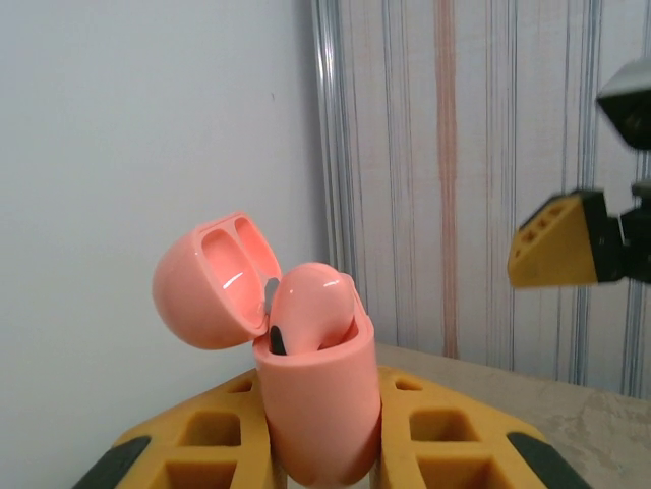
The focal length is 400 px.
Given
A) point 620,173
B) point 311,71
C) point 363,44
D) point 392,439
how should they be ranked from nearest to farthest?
point 392,439 → point 620,173 → point 363,44 → point 311,71

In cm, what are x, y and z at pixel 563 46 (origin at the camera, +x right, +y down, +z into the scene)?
(38.4, -31.0, 62.3)

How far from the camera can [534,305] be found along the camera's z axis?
0.71 metres

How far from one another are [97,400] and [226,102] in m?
0.53

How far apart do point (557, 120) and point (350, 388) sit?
0.73 meters

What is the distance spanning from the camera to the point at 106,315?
0.57 m

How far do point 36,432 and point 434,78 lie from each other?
840mm

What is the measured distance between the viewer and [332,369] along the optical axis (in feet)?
0.20

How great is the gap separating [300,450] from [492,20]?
0.79 meters

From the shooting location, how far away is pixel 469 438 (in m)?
0.07

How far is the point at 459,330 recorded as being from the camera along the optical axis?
80.2cm

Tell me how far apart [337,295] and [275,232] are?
0.78m

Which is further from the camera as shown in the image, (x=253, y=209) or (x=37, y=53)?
(x=253, y=209)

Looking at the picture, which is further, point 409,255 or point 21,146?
point 409,255

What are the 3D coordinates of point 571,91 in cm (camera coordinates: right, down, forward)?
(39.9, -24.1, 62.7)

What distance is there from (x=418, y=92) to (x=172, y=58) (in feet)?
1.47

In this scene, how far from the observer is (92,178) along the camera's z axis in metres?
0.54

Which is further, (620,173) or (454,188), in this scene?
(454,188)

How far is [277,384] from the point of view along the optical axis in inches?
2.42

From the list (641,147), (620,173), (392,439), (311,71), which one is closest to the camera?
(392,439)

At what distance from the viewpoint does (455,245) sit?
779mm

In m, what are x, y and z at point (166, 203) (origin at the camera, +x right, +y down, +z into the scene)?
(-0.248, -0.062, 0.632)

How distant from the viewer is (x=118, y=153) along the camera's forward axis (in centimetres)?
56.5
